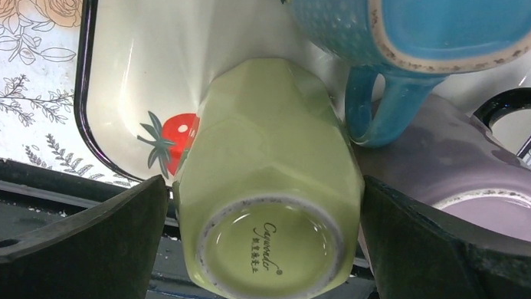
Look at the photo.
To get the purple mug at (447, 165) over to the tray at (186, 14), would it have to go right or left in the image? Left
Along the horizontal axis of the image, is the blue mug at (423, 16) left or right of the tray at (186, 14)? Right
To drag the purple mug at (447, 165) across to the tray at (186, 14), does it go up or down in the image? Up
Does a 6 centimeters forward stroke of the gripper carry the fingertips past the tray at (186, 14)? No
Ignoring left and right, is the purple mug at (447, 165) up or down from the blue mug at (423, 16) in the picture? Down
